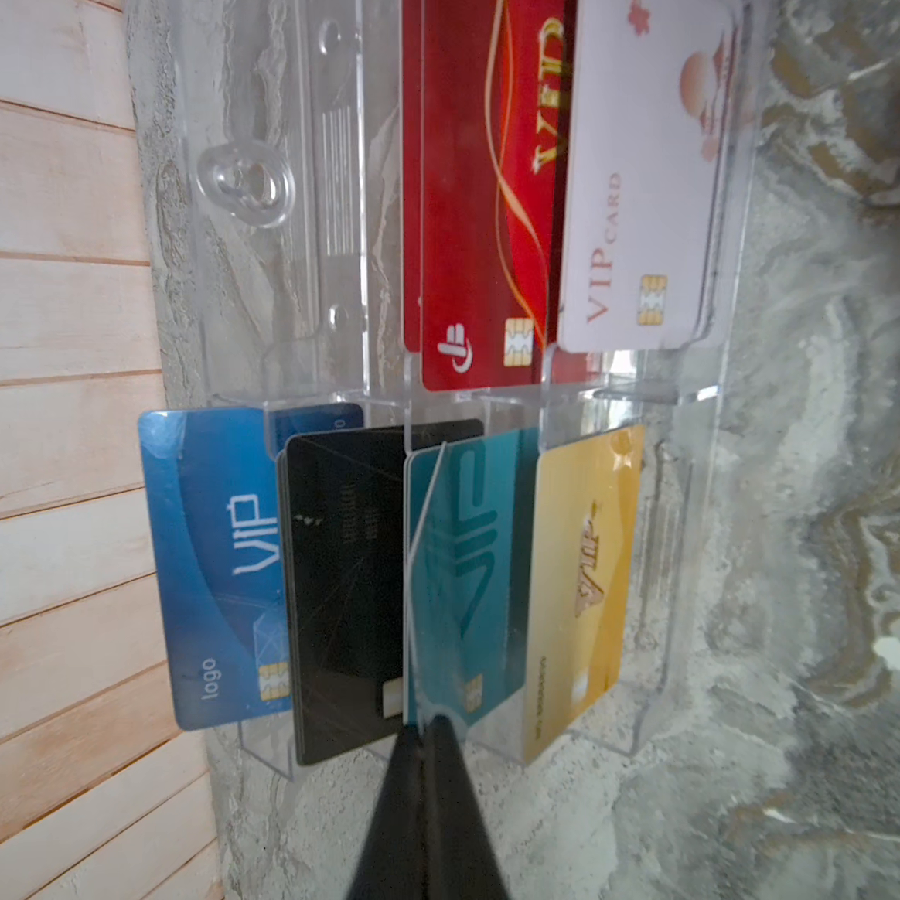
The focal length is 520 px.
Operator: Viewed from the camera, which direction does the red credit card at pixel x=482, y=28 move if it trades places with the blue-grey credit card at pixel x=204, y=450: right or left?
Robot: left
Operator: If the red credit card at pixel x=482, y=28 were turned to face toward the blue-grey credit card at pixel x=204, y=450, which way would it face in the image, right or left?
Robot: left
